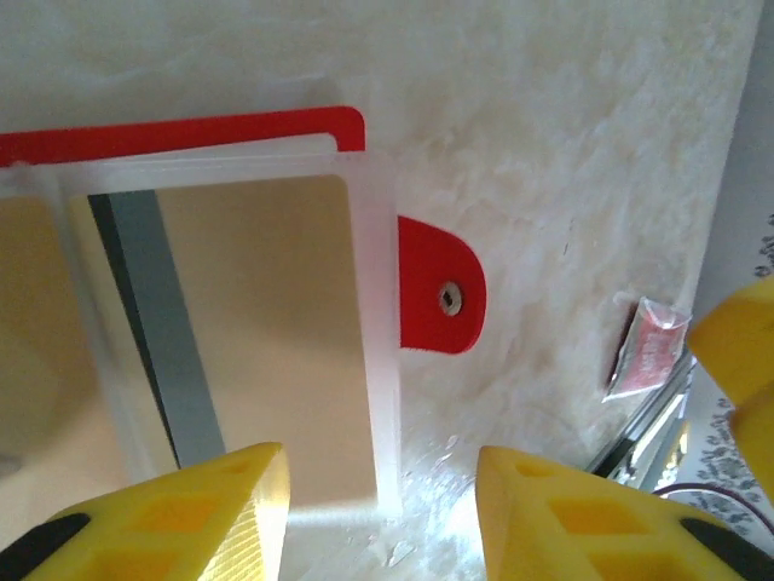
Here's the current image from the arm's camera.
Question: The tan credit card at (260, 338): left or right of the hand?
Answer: Left.

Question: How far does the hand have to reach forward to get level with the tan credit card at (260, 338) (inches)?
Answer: Around 0.9 inches.

